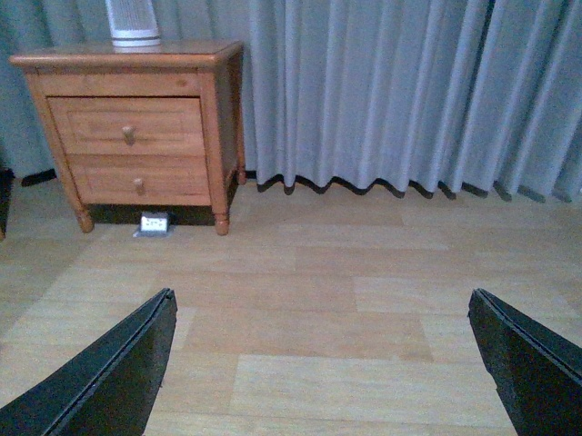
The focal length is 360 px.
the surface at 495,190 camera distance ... 135.3 centimetres.
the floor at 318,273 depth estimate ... 95.5 centimetres.
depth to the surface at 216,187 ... 96.5 centimetres.
